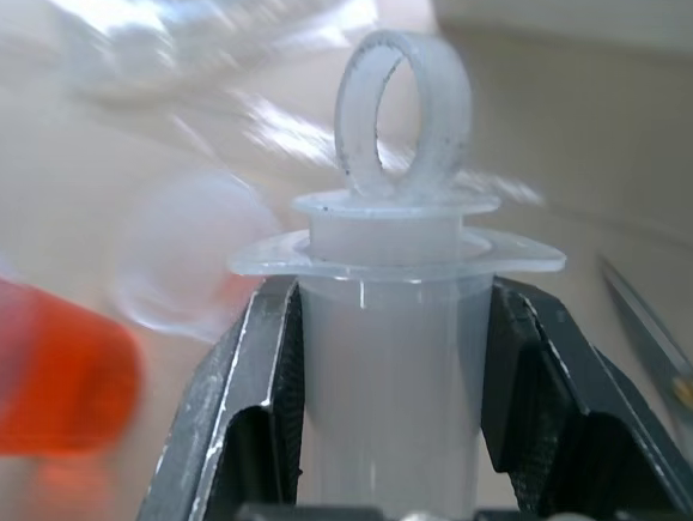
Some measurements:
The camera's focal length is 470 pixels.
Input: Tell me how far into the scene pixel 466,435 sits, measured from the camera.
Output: 8.2 cm
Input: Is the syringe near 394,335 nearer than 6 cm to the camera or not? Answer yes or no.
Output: No
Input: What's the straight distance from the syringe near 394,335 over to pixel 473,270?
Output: 1.6 cm
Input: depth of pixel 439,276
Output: 7.3 cm
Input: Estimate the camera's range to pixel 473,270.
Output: 7.5 cm
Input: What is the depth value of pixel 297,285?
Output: 8.1 cm
